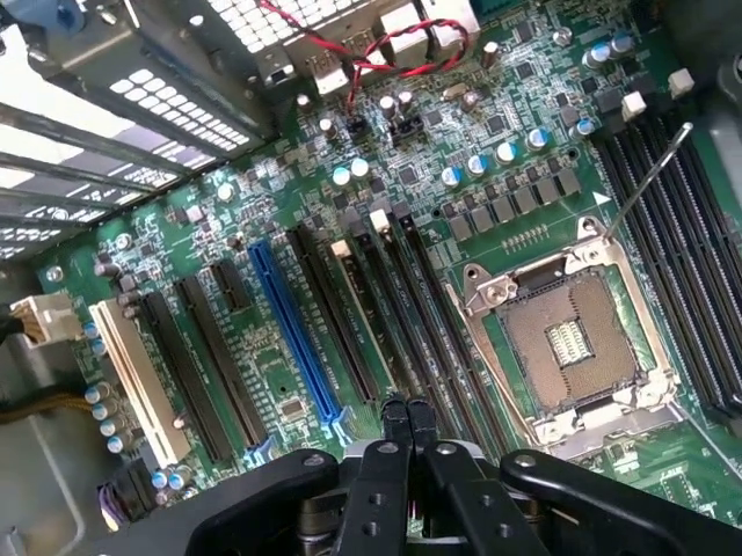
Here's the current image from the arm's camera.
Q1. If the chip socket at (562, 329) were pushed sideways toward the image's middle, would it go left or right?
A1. Left

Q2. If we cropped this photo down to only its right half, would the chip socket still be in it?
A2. Yes

